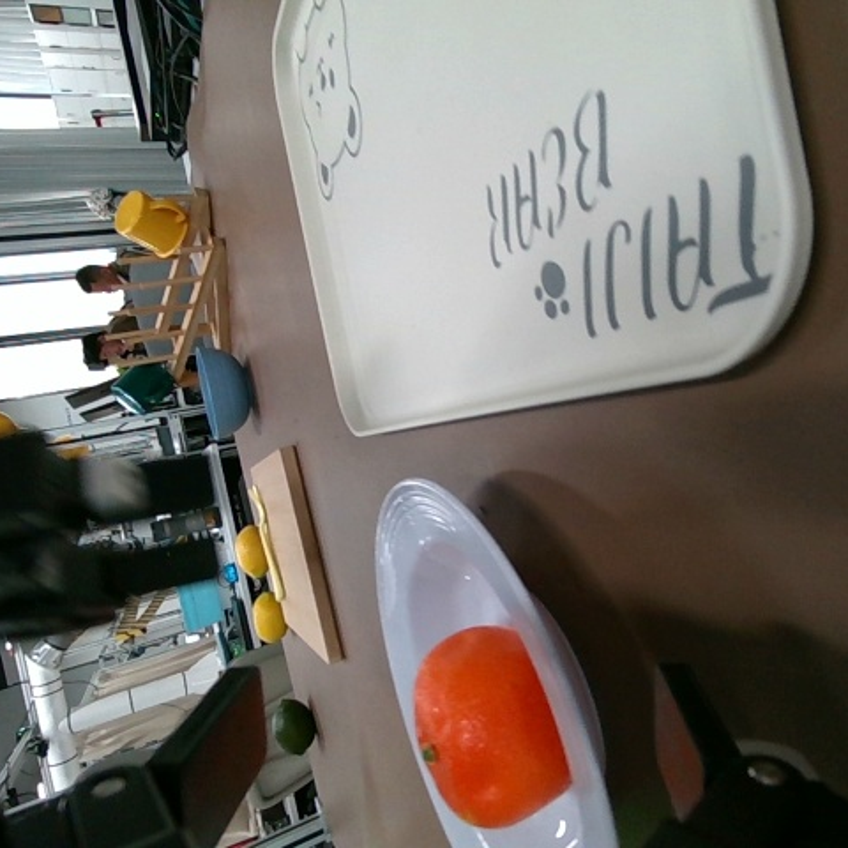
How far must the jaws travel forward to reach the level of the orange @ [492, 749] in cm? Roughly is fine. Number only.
8
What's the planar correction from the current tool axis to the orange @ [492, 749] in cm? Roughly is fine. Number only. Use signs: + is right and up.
[+1, -7]
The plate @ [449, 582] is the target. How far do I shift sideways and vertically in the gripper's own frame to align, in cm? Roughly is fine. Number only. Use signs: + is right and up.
[-2, -4]
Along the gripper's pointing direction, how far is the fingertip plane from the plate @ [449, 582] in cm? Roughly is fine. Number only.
17
